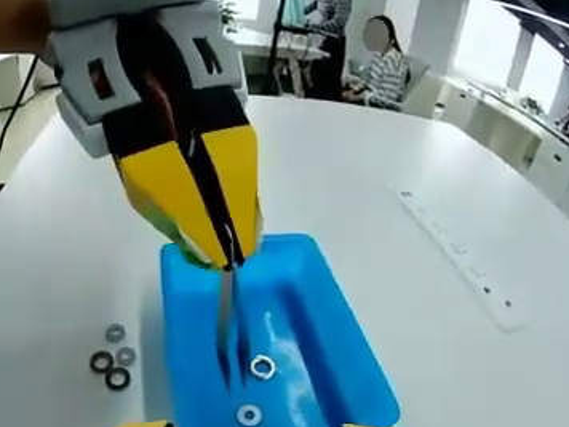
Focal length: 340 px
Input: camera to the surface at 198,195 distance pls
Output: 0.4 ft
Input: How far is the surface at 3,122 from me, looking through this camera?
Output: 8.4 ft
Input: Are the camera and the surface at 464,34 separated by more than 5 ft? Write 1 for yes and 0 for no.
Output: 1
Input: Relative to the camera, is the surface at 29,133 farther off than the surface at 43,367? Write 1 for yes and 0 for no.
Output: 1
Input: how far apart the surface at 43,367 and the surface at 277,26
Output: 6.4 ft
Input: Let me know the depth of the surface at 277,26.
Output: 5.7 ft
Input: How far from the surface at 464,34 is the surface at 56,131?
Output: 16.6 ft
